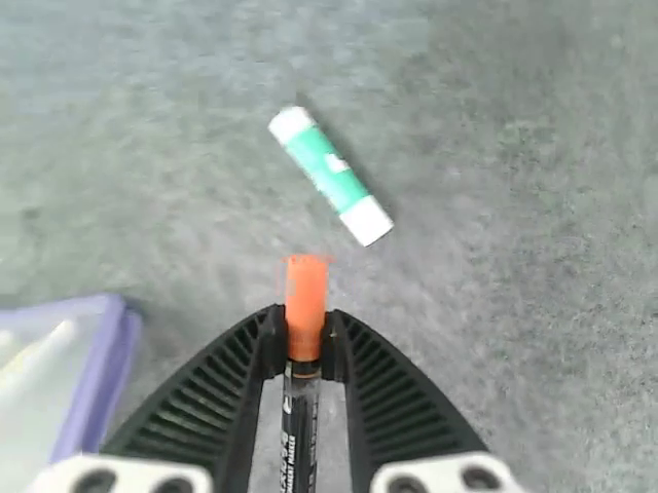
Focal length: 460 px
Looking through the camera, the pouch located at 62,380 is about 283 mm away.
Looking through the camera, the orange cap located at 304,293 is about 123 mm away.
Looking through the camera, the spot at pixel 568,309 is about 259 mm away.
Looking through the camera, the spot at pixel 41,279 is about 279 mm away.
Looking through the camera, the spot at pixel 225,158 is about 265 mm away.
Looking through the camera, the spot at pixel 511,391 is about 265 mm away.
